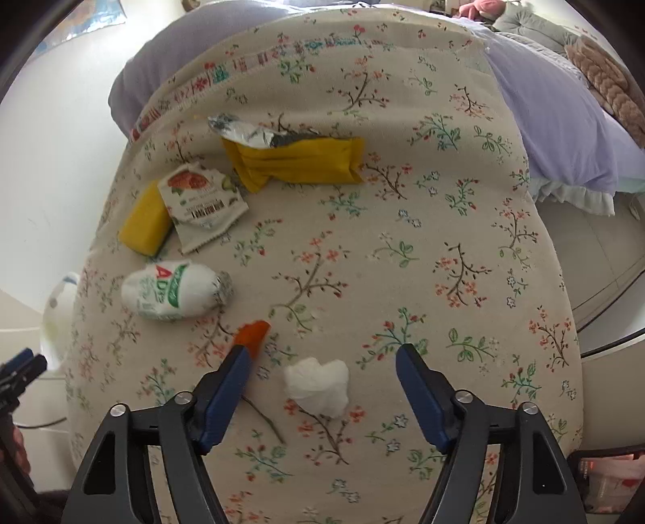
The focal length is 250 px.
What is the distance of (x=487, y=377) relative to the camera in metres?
0.143

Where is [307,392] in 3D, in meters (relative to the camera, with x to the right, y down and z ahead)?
(-0.010, 0.065, 0.138)

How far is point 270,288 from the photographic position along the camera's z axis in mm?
191

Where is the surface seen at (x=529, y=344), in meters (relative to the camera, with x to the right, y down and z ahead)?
(0.165, 0.049, 0.144)

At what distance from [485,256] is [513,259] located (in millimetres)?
30

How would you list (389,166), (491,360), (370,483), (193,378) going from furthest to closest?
1. (389,166)
2. (193,378)
3. (491,360)
4. (370,483)

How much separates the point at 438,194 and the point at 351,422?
0.210 m

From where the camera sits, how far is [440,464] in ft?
0.404

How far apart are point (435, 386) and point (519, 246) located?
0.610 feet

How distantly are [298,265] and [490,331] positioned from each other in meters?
0.160

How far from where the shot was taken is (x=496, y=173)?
0.183 meters

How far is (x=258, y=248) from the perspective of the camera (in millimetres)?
207

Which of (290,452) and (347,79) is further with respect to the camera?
(347,79)

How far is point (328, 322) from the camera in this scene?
17.5 cm

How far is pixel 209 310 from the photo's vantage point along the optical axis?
189 mm

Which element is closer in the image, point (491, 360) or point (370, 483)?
point (370, 483)

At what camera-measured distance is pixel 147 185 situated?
0.257 meters
